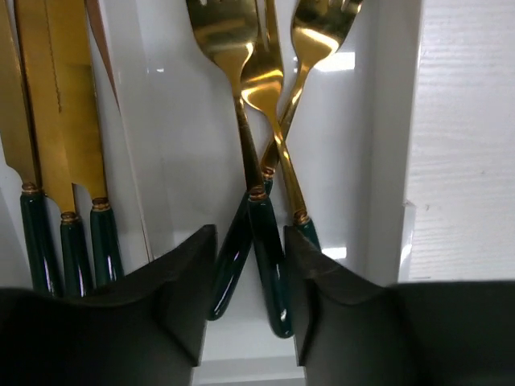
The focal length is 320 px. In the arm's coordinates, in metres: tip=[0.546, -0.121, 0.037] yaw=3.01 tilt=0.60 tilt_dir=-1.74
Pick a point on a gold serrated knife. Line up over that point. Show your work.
Gold serrated knife: at (36, 38)
Where the gripper would land: (247, 230)
Error right in the picture ≈ -0.082 m
Error up in the picture ≈ 0.085 m
Picture right, in the arm's axes = (cos(yaw), sin(yaw)) = (cos(3.01), sin(3.01)) = (-0.991, 0.131)
Picture up, in the arm's axes = (-sin(yaw), cos(yaw)) = (-0.131, -0.991)
Move = error right · picture right + error up · picture up = -0.082 · (-0.991, 0.131) + 0.085 · (-0.131, -0.991) = (0.070, -0.095) m
New position = tip + move = (0.546, -0.121) + (0.070, -0.095) = (0.616, -0.216) m
Length of the move = √(0.070² + (-0.095)²) = 0.118 m
Lined up before the move (within 0.02 m)? 0.118 ≥ 0.02, so no
